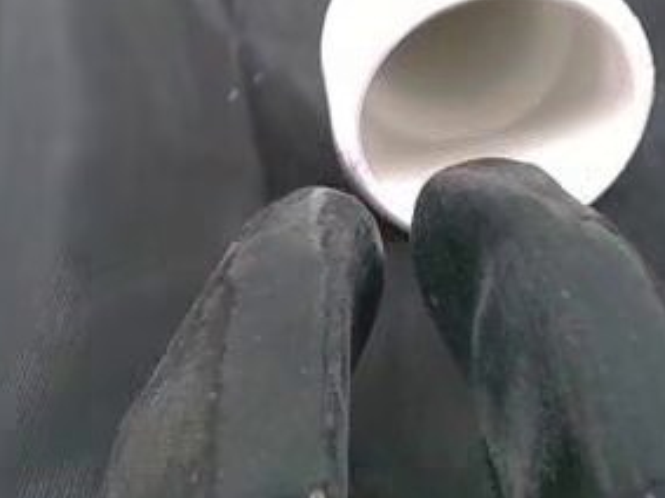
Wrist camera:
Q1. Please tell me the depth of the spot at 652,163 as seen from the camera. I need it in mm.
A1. 177

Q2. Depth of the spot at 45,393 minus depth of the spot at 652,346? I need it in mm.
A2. 99

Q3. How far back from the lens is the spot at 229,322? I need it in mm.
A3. 70

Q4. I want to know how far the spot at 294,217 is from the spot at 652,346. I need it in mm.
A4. 33

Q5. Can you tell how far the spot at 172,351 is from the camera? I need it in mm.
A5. 73

